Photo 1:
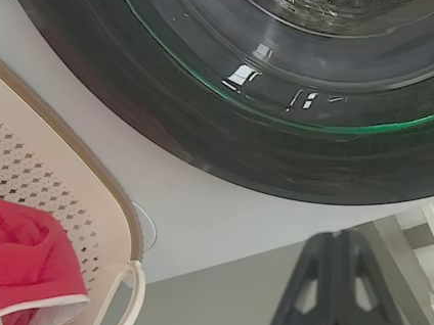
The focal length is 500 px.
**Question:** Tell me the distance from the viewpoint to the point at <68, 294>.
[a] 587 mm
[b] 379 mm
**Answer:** b

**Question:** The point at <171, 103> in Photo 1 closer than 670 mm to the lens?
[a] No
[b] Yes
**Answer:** b

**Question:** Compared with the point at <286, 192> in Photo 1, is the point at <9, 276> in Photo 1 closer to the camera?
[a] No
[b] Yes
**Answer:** b

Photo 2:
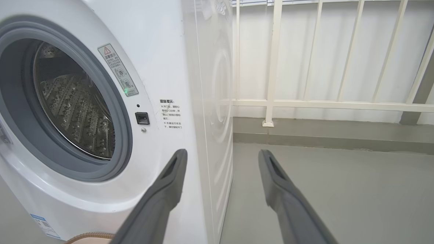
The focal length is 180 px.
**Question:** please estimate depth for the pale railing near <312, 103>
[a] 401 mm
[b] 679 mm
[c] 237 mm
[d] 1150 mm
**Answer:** d

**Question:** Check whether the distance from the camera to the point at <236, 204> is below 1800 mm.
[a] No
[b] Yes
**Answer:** b

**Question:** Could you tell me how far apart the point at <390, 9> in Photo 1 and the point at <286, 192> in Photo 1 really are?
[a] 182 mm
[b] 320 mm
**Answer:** a

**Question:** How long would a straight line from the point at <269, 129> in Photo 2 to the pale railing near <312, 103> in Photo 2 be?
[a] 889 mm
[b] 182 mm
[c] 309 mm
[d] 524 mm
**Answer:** c

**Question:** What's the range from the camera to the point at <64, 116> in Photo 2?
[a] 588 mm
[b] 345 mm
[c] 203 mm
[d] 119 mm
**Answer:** a

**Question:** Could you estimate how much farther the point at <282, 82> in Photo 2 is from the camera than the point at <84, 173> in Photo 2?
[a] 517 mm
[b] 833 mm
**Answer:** b

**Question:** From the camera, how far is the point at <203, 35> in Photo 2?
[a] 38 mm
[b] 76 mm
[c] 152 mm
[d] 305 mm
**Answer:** d

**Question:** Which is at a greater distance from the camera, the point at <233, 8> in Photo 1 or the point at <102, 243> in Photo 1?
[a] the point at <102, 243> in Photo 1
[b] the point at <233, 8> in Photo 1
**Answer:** a

